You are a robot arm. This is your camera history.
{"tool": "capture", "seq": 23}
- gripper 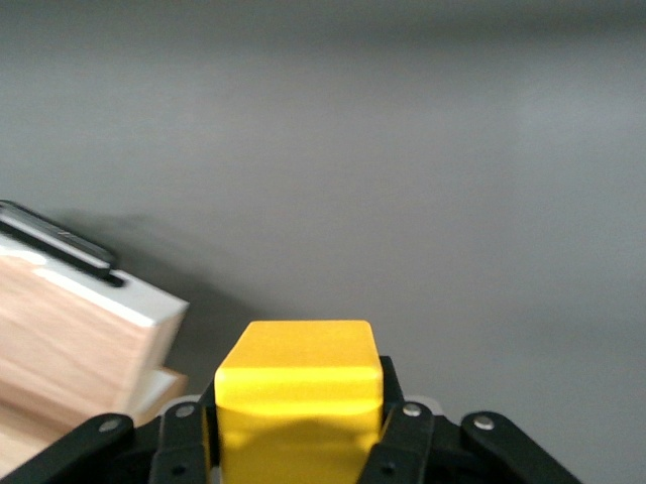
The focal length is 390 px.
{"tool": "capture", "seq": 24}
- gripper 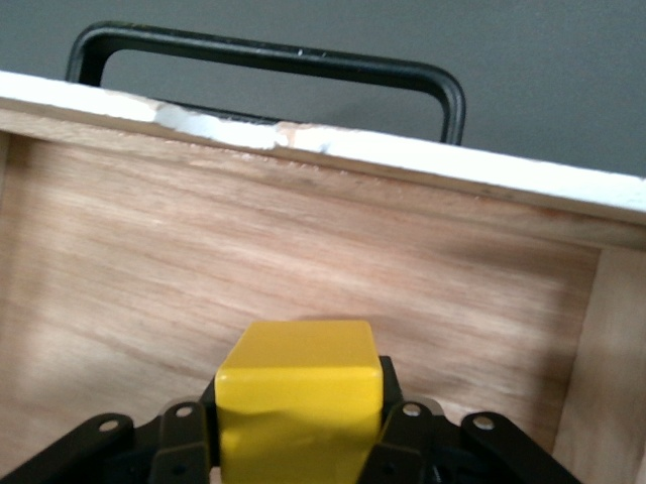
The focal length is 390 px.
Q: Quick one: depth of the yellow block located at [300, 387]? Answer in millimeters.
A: Depth: 111 millimetres.
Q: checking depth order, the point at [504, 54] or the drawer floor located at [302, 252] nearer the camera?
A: The drawer floor located at [302, 252] is nearer.
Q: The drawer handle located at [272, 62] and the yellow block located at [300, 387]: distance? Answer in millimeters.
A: It comes to 121 millimetres.
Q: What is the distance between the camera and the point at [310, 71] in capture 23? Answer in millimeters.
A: The camera is 511 millimetres from the point at [310, 71] in capture 23.
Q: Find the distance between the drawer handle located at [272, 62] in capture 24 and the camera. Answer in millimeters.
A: Looks like 153 millimetres.
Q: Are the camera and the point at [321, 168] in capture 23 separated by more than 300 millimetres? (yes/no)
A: Yes.
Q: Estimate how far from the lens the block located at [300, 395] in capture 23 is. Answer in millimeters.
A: Roughly 111 millimetres.
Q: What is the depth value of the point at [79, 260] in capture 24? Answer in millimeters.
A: It's roughly 196 millimetres from the lens.
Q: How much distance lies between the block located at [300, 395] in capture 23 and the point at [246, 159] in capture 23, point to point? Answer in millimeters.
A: That's roughly 471 millimetres.
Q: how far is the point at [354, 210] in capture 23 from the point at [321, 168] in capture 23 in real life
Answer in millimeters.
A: That's roughly 74 millimetres.
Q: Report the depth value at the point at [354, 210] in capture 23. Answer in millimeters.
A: Approximately 540 millimetres.
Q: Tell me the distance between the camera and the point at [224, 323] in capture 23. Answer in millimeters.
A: About 593 millimetres from the camera.
